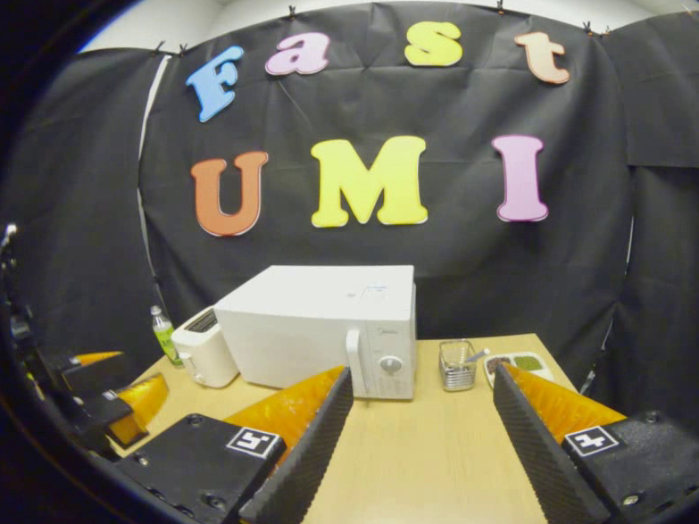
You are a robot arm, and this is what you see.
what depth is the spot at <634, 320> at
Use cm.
58.4
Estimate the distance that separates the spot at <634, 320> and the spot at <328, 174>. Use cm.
119.7
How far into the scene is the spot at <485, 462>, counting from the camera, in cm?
32.7
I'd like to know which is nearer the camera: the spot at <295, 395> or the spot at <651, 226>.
spot at <295, 395>
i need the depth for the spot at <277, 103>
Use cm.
77.1
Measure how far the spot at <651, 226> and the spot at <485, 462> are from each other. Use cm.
91.8
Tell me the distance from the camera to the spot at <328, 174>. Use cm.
84.0
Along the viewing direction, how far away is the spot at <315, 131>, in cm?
80.6
